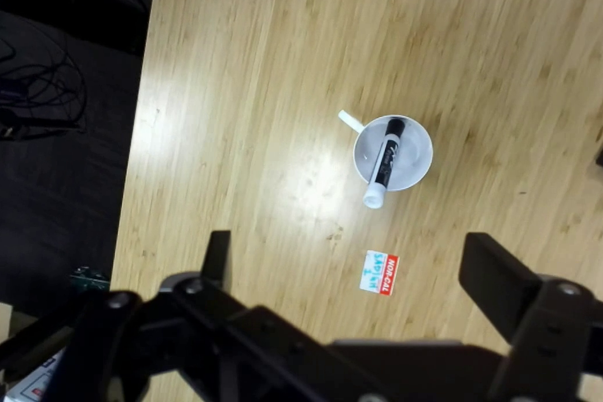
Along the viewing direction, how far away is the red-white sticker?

50.7 cm.

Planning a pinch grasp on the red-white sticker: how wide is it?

3.8 cm.

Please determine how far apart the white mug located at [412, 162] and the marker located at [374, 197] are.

8.0 cm.

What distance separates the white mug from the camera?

43.7 cm.

